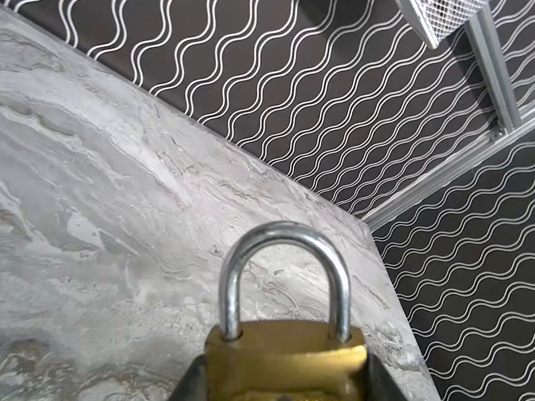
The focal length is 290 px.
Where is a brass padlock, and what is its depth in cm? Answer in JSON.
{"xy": [286, 370], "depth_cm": 7.6}
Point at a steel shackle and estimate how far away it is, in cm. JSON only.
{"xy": [284, 232], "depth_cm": 8.1}
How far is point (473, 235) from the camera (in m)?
0.672
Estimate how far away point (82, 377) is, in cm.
19.4
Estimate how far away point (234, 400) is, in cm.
7.8
